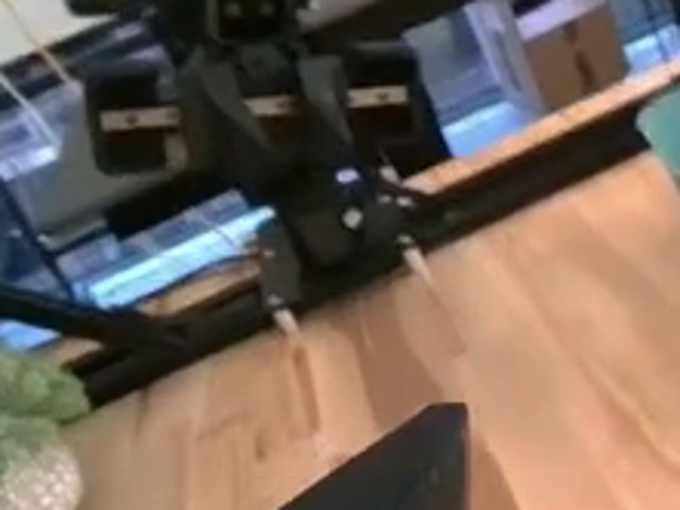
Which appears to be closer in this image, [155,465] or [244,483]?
[244,483]

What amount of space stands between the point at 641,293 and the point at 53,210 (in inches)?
29.15

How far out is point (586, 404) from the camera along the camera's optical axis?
51.8 centimetres

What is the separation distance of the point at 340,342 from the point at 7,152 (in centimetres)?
290.2

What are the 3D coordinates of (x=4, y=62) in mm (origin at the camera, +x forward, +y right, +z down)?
(3270, -955, -568)

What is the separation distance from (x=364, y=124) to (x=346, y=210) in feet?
0.557

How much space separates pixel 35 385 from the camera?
2.066 ft

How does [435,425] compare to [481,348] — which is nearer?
[435,425]

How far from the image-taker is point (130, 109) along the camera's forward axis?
591 millimetres

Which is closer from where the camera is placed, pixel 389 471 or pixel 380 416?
pixel 389 471

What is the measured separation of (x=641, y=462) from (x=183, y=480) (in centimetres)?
30.3

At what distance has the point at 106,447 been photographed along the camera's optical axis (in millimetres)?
734

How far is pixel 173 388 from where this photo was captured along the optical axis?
30.43 inches

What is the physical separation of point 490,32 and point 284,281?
301.2cm

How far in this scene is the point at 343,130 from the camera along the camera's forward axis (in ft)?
1.952

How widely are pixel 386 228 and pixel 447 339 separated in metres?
0.165

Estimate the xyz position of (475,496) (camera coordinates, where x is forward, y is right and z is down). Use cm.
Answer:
(49.6, 6.8, 12.1)

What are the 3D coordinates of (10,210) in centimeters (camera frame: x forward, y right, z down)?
(358.7, -103.1, -14.3)

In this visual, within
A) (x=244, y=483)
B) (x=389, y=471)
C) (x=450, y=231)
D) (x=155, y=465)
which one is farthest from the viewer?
(x=450, y=231)

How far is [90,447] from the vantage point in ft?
2.448

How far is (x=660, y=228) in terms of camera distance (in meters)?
0.652

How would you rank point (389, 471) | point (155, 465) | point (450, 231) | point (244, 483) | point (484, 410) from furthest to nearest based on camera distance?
1. point (450, 231)
2. point (155, 465)
3. point (244, 483)
4. point (484, 410)
5. point (389, 471)

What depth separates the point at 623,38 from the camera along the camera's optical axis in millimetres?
3425
